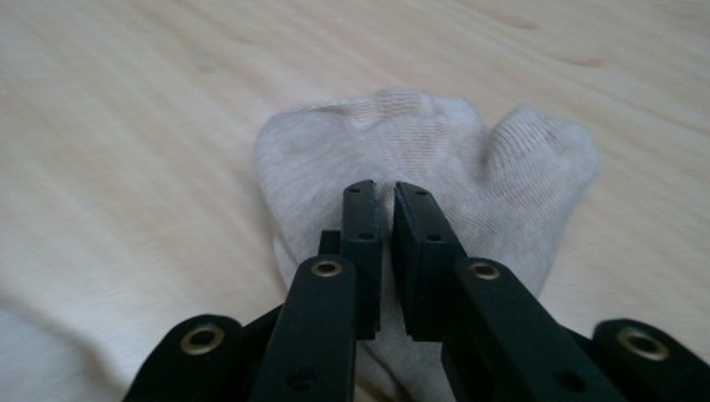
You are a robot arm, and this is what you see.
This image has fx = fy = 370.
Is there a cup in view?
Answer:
No, there isn't.
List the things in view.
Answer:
Black gripper, light grey fabric items, pale wooden surface.
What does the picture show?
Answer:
A black gripper is held over a light grey piece of fabric, possibly a sock, on a pale wooden surface.
Say whether the point at (436, 158) is located less than 0.05 m from the camera that shot this.
Answer:
Nope
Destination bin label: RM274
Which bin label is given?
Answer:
The destination bin label is RM274.
What's the depth to the spot at (191, 139)?
Answer:
Around 0.126 m
Distance of the spot at (407, 215) from the lens?
Answer:
Around 0.083 m
